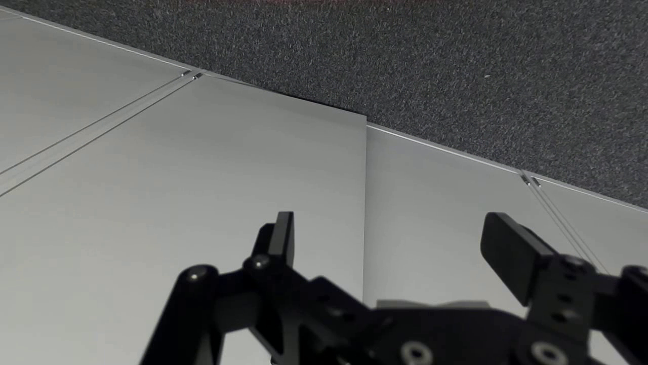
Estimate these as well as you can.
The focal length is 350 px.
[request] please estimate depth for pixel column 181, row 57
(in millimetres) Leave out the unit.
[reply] 1314
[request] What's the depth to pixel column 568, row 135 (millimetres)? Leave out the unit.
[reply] 1300
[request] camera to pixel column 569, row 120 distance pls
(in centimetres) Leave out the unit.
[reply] 127.1
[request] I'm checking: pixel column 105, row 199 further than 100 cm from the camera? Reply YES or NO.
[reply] NO.
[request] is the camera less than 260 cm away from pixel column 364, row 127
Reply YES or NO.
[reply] YES.
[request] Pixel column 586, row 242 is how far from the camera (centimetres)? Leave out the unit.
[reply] 102.8
